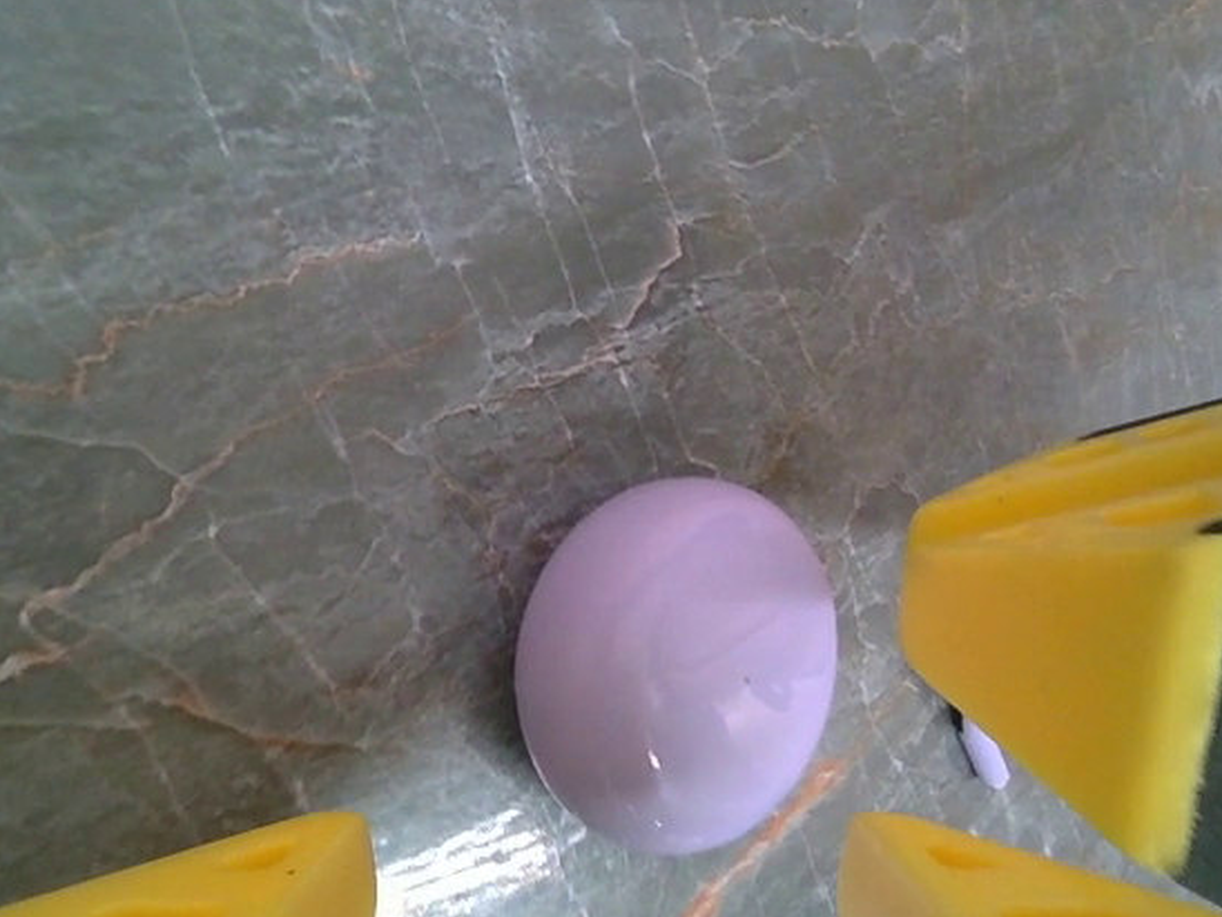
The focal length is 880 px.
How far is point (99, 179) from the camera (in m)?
0.08
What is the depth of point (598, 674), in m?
0.10
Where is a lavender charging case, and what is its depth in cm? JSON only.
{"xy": [676, 661], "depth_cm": 10.4}
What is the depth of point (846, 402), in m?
0.15
